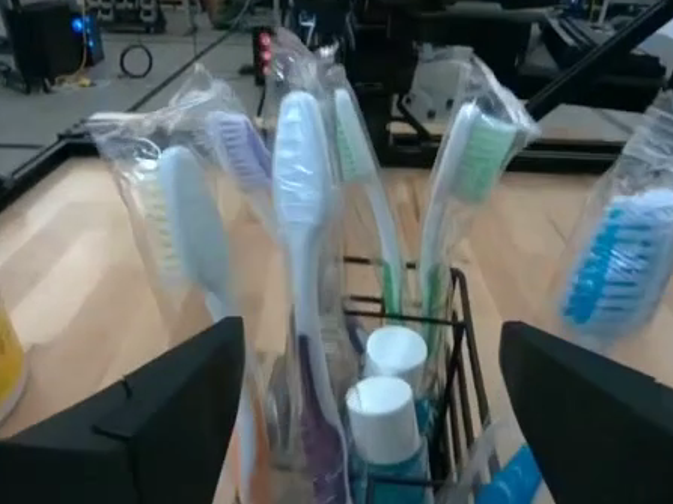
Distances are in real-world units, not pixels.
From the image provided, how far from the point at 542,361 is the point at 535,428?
14 millimetres

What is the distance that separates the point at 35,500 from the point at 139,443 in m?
0.018

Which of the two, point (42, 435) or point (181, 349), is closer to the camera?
point (42, 435)

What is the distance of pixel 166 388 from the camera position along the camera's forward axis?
7.1 centimetres

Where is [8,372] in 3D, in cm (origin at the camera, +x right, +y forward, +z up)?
(-17.9, 26.0, -6.6)

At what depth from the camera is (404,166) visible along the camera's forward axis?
56.0 cm

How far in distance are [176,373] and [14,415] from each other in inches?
10.28

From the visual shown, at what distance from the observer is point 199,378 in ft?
0.259

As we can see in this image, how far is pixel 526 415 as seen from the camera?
0.095 m

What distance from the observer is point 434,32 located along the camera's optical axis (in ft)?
1.248

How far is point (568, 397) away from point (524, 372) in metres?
0.014

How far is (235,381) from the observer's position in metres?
0.099

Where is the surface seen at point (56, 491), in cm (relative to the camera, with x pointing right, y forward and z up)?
(-2.6, 4.5, -2.3)

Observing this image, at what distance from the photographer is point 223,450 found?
0.302ft

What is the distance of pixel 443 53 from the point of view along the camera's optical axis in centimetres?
38.8

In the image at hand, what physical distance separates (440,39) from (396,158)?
0.591 feet

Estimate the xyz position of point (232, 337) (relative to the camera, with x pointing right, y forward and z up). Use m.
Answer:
(-0.021, 0.097, -0.017)

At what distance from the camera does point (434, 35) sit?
0.381 meters

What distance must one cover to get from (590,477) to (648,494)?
0.012 m
